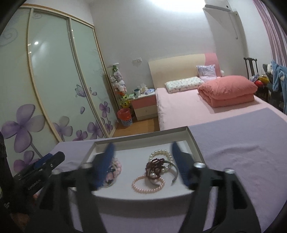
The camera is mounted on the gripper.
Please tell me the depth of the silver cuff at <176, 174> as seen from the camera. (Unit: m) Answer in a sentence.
Seen from the camera, the silver cuff at <176, 174> lies at a depth of 0.215 m.
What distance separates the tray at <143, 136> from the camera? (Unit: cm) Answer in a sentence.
The range from the camera to the tray at <143, 136> is 34.0 cm.
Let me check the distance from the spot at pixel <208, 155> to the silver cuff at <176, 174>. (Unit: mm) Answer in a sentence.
A straight line from the spot at pixel <208, 155> to the silver cuff at <176, 174> would be 97 mm long.
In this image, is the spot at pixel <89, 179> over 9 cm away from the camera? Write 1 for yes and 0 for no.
0
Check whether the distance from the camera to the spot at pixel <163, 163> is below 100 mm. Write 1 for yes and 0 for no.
0
